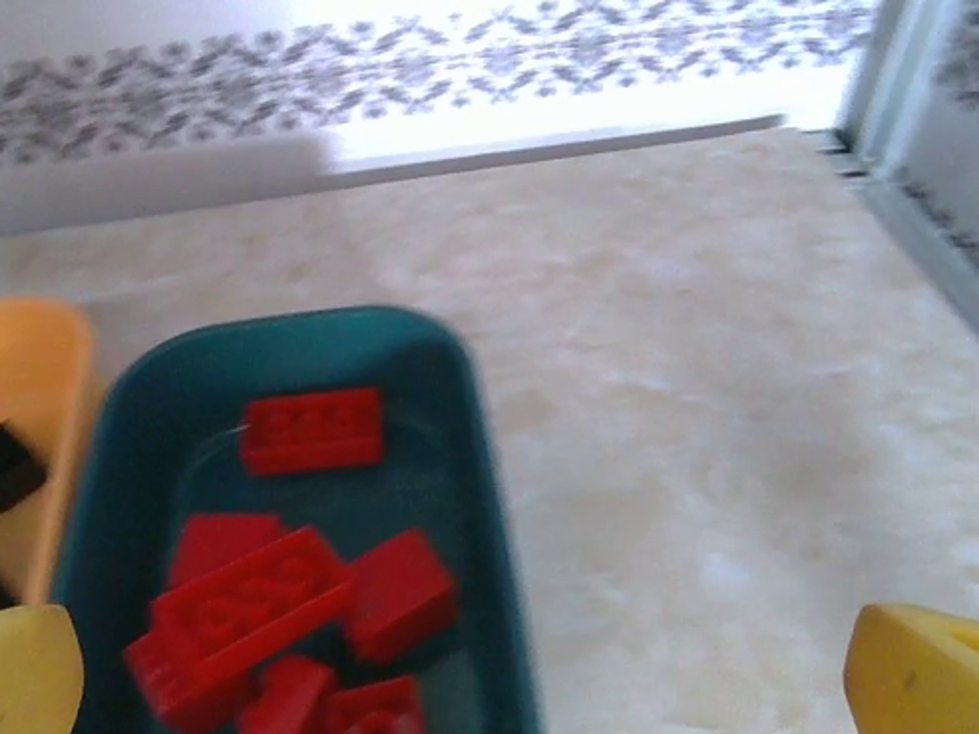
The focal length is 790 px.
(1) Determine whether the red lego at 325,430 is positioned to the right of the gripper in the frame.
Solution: no
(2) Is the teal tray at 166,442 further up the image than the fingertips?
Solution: yes
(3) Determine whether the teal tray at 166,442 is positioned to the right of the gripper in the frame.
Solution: no
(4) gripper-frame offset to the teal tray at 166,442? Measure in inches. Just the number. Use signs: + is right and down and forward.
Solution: -5.5, 5.1, 9.7
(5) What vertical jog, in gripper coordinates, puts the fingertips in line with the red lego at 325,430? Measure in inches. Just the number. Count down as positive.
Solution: 5.0
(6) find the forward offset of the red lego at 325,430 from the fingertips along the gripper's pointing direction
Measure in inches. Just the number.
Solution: 10.0
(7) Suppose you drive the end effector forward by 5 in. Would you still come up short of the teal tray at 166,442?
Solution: yes
